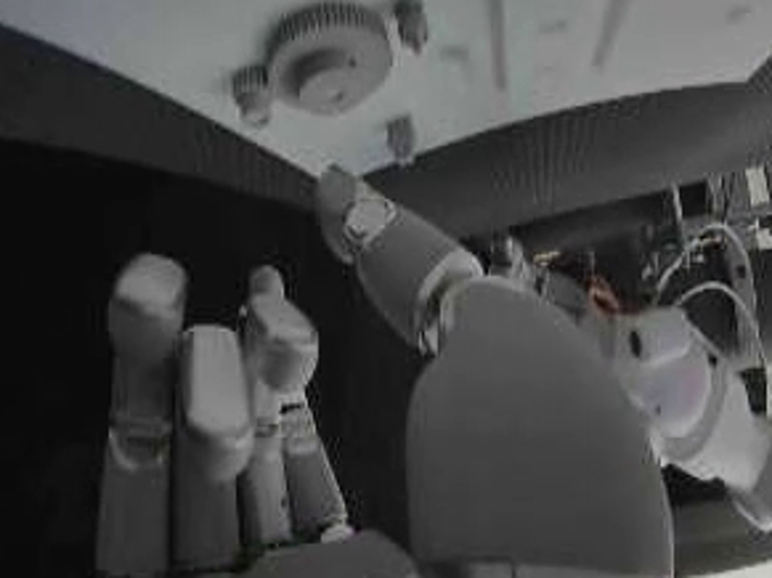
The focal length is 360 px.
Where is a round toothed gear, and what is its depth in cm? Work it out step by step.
Pixel: (335, 54)
Opposite edges: (330, 3), (330, 115)
Span in the image = 115 − 3 = 112 px
True span ≈ 4.6 cm
Depth = focal length × true span / span in the image = 360 × 4.6 / 112 = 14.8 cm
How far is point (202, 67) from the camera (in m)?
0.146
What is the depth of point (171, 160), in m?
0.224
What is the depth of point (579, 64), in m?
0.172
